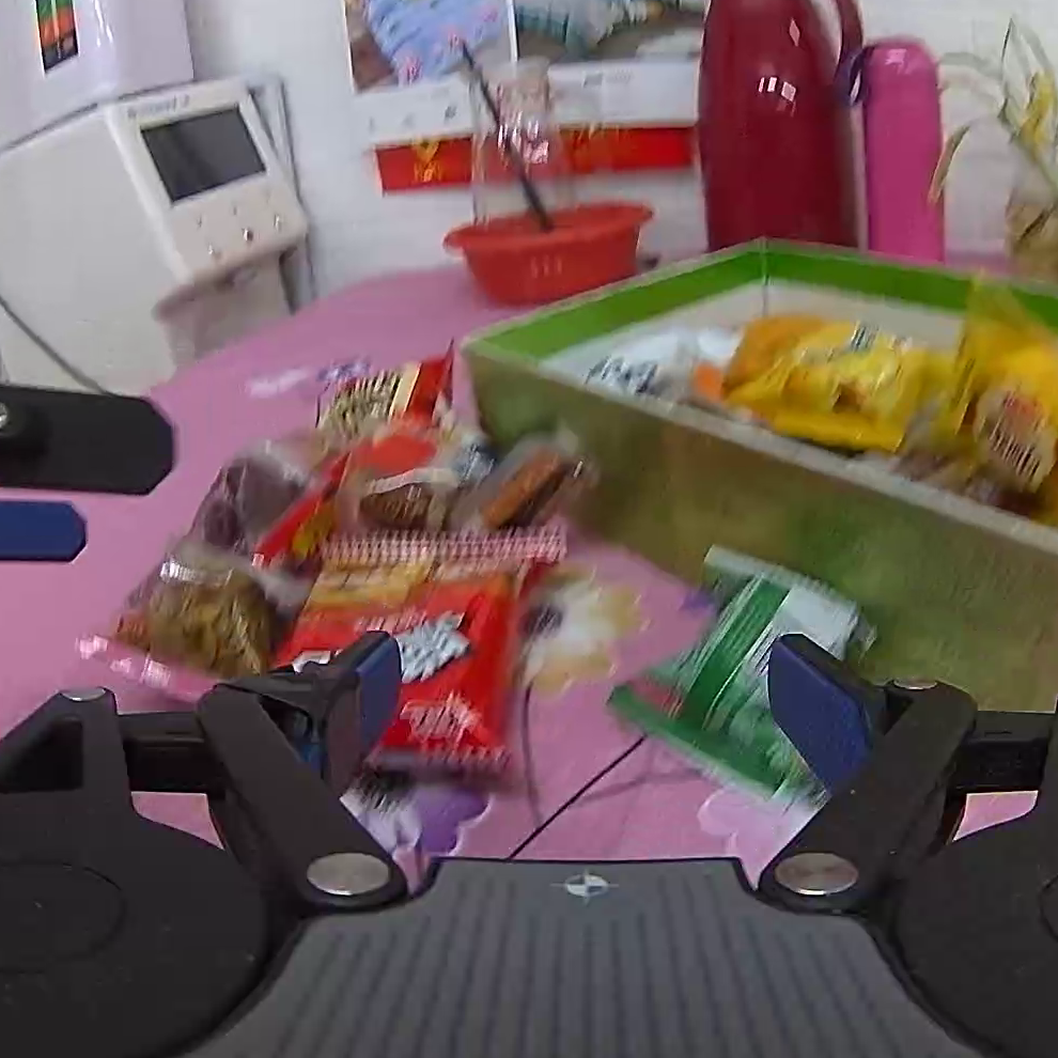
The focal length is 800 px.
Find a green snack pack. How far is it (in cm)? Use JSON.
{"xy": [705, 700], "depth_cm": 20.1}
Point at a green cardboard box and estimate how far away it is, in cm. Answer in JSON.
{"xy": [1009, 609], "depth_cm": 17.1}
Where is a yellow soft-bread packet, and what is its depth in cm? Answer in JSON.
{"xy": [1039, 416], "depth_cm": 22.1}
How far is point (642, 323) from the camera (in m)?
0.41
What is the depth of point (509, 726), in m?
0.22
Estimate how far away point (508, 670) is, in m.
0.23
